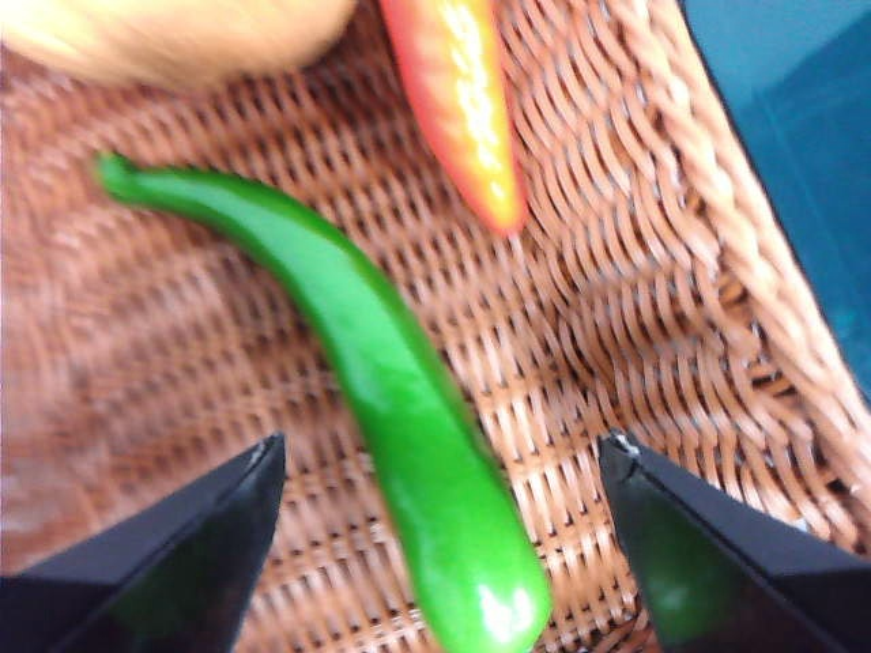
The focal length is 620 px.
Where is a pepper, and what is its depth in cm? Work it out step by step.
Position in the image: (445, 40)
Opposite edges: (417, 122), (506, 106)
Apparent span = √((506 − 417)² + (122 − 106)²) = 90 px
Physical span ≈ 2.3 cm
Distance from the camera = focal length × physical span / apparent span = 620 × 2.3 / 90 = 15.8 cm
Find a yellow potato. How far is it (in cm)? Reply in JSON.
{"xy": [173, 44], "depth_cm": 14.4}
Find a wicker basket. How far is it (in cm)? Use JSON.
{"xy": [648, 309], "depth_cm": 14.7}
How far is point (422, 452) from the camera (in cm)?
14.1
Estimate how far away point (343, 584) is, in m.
0.16
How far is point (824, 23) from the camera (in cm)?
20.4
